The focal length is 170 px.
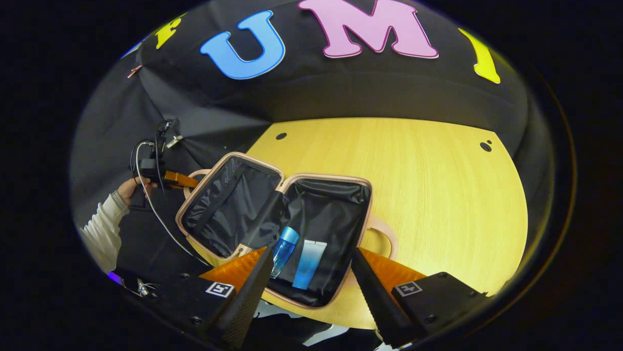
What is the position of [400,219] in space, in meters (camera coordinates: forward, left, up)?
(0.343, -0.218, -0.120)

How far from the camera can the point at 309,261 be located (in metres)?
0.32

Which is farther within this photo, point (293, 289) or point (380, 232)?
point (380, 232)

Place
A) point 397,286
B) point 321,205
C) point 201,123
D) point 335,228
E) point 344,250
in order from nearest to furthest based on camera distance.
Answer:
point 397,286, point 344,250, point 335,228, point 321,205, point 201,123

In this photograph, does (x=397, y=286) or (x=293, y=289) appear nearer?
(x=397, y=286)

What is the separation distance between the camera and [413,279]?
69 mm

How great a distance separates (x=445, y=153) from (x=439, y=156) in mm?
34

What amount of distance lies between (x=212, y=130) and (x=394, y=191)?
2.663ft

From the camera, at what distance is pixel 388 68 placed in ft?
1.22

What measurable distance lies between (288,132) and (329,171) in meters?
0.36

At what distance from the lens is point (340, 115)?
0.66 m

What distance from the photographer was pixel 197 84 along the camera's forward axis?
49.5 centimetres

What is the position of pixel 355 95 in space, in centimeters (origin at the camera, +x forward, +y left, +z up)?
(52.9, -16.4, 34.1)

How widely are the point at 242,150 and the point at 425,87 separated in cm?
91.5

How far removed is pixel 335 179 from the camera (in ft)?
1.31

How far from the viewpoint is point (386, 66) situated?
0.37 m

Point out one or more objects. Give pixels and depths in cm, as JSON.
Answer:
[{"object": "blue bottle", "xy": [285, 250], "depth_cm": 34.4}]

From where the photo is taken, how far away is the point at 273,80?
0.51 meters
